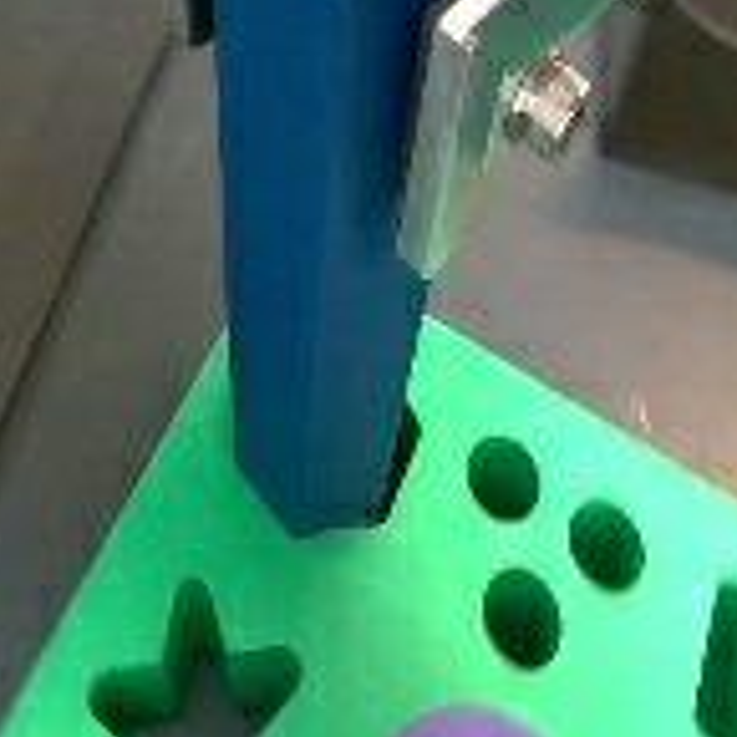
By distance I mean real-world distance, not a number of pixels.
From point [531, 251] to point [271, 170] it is 22.0 centimetres.
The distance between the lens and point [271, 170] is 14.8 centimetres.
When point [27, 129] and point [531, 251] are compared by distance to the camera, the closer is point [27, 129].
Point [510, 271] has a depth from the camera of 34.4 centimetres.
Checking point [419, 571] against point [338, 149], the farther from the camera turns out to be point [419, 571].
